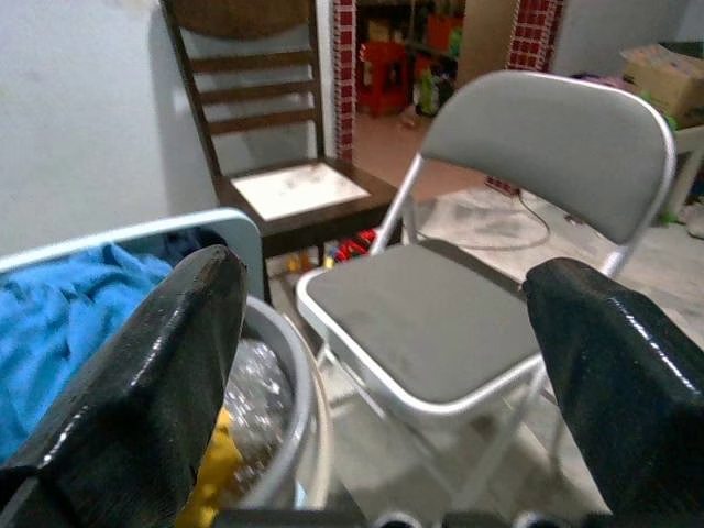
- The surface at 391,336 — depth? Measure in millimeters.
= 721
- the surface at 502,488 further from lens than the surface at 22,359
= Yes.
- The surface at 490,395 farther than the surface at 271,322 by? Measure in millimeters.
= 144
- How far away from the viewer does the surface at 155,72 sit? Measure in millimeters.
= 1132
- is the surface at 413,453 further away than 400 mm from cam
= Yes.
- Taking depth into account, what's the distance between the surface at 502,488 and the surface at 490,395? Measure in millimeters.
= 489
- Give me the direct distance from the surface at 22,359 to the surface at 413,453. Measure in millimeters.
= 927
